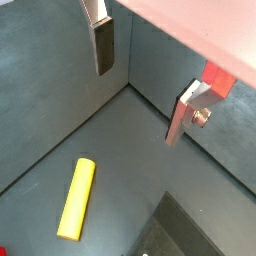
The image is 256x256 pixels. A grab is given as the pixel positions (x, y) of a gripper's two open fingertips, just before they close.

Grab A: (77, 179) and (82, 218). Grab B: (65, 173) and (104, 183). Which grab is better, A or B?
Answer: B

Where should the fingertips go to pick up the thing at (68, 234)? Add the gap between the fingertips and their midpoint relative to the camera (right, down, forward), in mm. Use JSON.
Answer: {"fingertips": [[65, 194], [94, 201]], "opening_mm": 54, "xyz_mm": [-80, 91, 274]}

